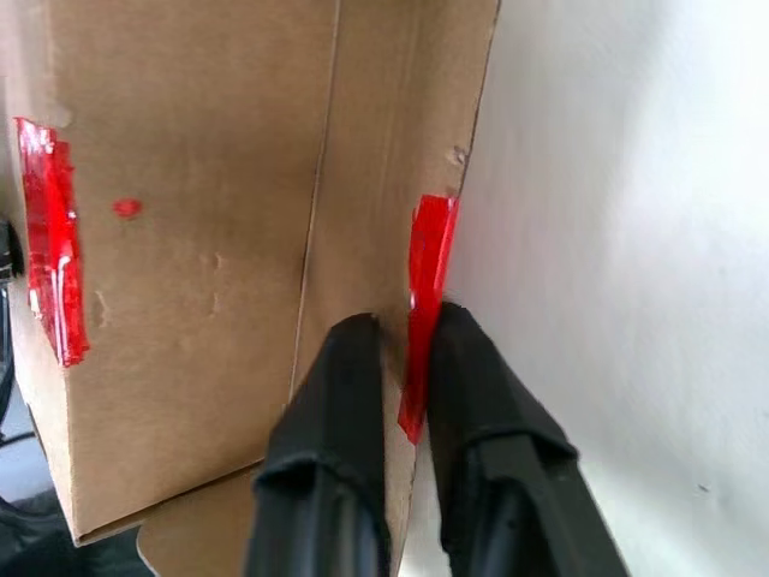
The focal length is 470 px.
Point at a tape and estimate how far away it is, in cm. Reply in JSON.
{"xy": [427, 283], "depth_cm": 8.3}
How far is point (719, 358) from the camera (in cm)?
7.6
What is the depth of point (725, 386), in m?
0.075
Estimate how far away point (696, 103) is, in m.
0.074
